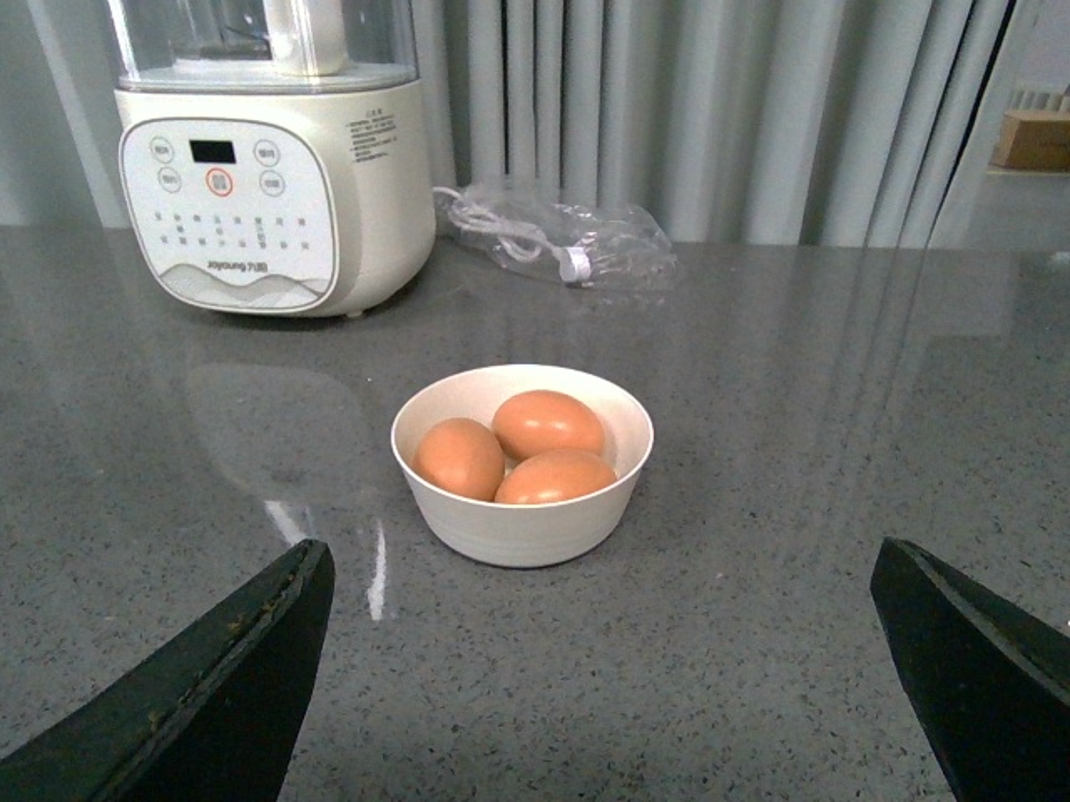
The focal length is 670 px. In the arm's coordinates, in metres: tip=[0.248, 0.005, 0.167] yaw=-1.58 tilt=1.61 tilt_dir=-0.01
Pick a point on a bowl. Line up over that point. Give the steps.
Bowl: pixel (510, 535)
Spot straight below the gripper: below the picture
Gap right in the picture: about -0.021 m
Gap up in the picture: about 0.136 m
Picture right, in the arm's axes = (cos(yaw), sin(yaw)) = (cos(-1.58), sin(-1.58)) = (-0.009, -1.000)
Picture up, in the arm's axes = (-sin(yaw), cos(yaw)) = (1.000, -0.009)
Move = gap right * picture right + gap up * picture up = -0.021 * (-0.009, -1.000) + 0.136 * (1.000, -0.009) = (0.136, 0.020) m
Target = tip + move = (0.248, 0.005) + (0.136, 0.020) = (0.384, 0.025) m
Length of the move = sqrt(0.136^2 + 0.020^2) = 0.137 m
Already lined up (within 0.02 m)? 0.137 >= 0.02, so no
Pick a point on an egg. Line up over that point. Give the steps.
Egg: pixel (458, 458)
Spot straight below the gripper: below the picture
Gap right in the picture: about -0.046 m
Gap up in the picture: about 0.172 m
Picture right, in the arm's axes = (cos(yaw), sin(yaw)) = (cos(-1.58), sin(-1.58)) = (-0.009, -1.000)
Picture up, in the arm's axes = (-sin(yaw), cos(yaw)) = (1.000, -0.009)
Move = gap right * picture right + gap up * picture up = -0.046 * (-0.009, -1.000) + 0.172 * (1.000, -0.009) = (0.172, 0.044) m
Target = tip + move = (0.248, 0.005) + (0.172, 0.044) = (0.420, 0.049) m
Length of the move = sqrt(0.172^2 + 0.044^2) = 0.178 m
Already lined up (within 0.02 m)? 0.178 >= 0.02, so no
